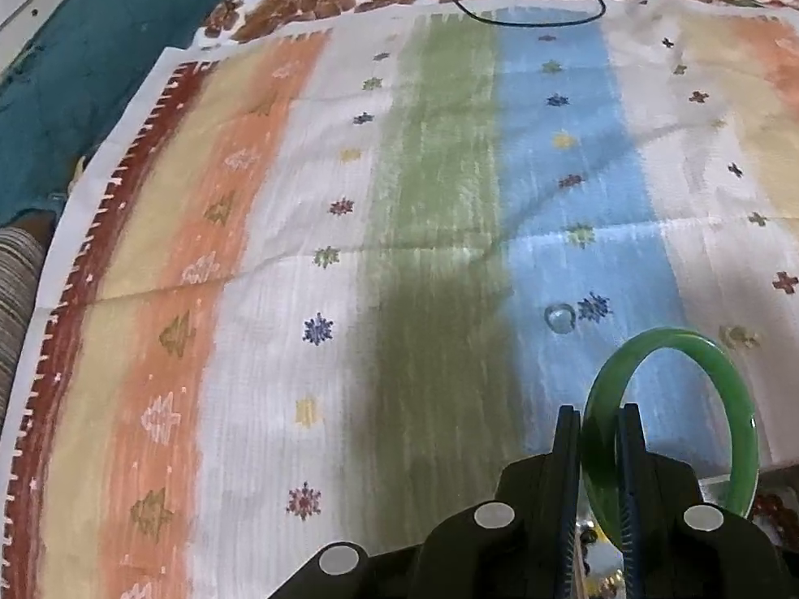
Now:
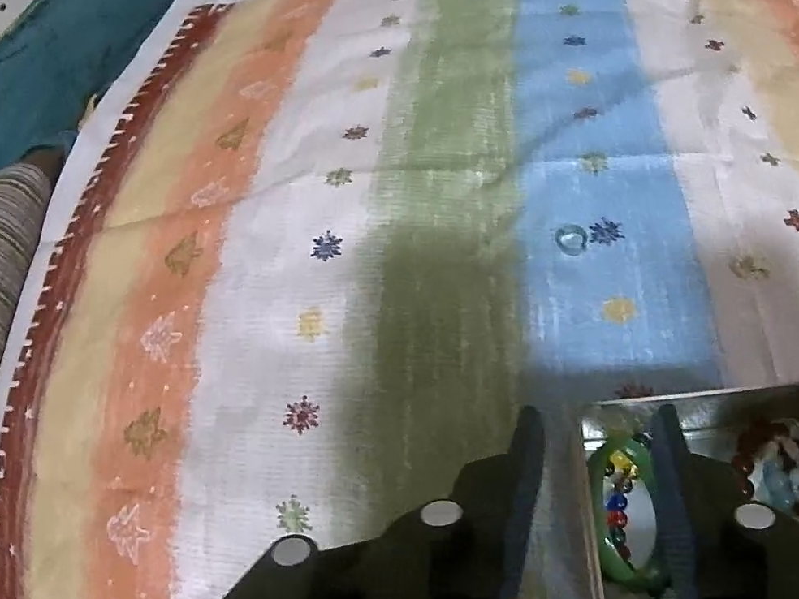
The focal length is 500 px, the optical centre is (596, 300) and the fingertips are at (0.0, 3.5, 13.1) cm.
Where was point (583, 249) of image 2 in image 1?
[572, 327]
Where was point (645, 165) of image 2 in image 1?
[631, 235]
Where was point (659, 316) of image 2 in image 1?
[651, 394]
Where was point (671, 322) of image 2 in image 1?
[662, 400]
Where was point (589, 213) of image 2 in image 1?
[577, 289]
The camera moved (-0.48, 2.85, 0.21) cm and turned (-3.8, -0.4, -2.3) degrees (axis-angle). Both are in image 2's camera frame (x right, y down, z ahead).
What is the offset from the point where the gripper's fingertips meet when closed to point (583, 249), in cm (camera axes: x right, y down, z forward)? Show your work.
Same point in image 1: (572, 327)
Lens distortion: small
Corrected for the turn = (572, 327) rotated by (3.8, 0.4, 2.3) degrees = (575, 293)
Disparity in y = 293 - 249 = 44 px
Pixels from centre = 293 - 300 = -7 px
Depth = (focal length * move down - pixels from centre * move ahead) / disparity = (500 * 2.85 - (-7) * 0.21) / 44 = (1425 - (-1.47)) / 44 = 1426.47 / 44 = 32.4 cm
Right of the camera = (x - centre x) * depth / focal length = (583 - 596) * 32.4 / 500 = -0.8 cm
Down from the camera = (y - centre y) * depth / focal length = (249 - 300) * 32.4 / 500 = -3.3 cm
Offset = (right, down, depth) - fingertips = (-0.8, -3.3, 32.4) - (0.0, 3.5, 13.1) = (-0.8, -6.8, 19.3) cm
Would closing now pinch that exact spot? no
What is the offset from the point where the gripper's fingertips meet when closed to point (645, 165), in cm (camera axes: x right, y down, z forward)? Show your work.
Same point in image 1: (631, 235)
Lens distortion: too large to triangulate
Depth by eye ≈ 35.5 cm
Right of the camera ≈ 3.5 cm
Down from the camera ≈ -9.8 cm
Offset = (right, down, depth) - fingertips = (3.5, -9.8, 35.5) - (0.0, 3.5, 13.1) = (3.5, -13.3, 22.4) cm
Would closing now pinch that exact spot? no
